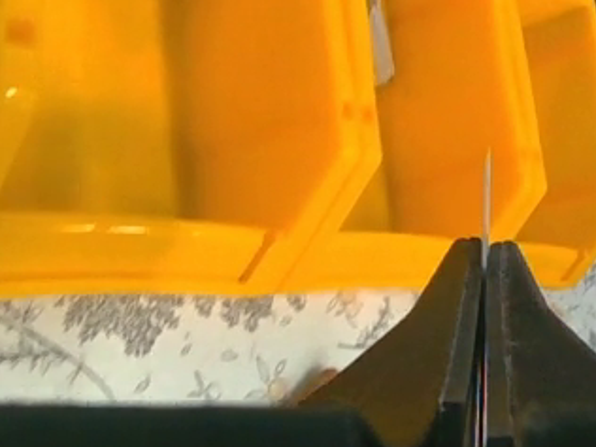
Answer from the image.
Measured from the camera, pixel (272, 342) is 13.6 in away.
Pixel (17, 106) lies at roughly 8.1 in from the camera.
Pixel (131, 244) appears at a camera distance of 10.2 in.
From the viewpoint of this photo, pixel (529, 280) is 4.6 in away.
